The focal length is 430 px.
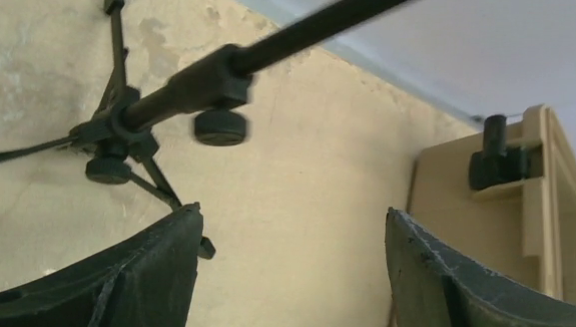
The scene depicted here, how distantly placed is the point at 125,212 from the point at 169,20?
0.497 ft

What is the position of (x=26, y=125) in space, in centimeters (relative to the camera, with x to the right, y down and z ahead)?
(-15.0, -2.2, 25.5)

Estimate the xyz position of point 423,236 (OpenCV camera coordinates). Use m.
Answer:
(0.036, 0.019, 0.112)

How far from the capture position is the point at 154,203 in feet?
0.992

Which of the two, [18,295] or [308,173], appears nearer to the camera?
[18,295]

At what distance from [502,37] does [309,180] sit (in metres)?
0.315

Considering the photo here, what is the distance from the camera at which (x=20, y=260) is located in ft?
0.795

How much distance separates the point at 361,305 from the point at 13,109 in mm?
348

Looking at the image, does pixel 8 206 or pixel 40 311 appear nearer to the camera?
pixel 40 311

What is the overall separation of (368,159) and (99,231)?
313 millimetres

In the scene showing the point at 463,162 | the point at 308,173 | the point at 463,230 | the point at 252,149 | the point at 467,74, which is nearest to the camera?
the point at 252,149

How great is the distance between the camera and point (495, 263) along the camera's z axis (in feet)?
1.334

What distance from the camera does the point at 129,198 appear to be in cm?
29.0

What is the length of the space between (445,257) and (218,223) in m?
0.256

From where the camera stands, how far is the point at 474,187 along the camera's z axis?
1.487 feet

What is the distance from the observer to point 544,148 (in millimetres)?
430

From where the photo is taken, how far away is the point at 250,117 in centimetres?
38.1

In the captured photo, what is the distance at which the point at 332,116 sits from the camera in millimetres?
466

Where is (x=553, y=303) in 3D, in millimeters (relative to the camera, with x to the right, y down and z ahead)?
(47, 25, 73)

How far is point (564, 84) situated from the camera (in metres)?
0.664

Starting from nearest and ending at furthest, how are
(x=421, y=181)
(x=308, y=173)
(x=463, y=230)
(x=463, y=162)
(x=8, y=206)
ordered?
(x=8, y=206), (x=308, y=173), (x=463, y=230), (x=463, y=162), (x=421, y=181)

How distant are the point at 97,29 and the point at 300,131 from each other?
0.655ft

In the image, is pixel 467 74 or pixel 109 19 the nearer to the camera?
pixel 109 19
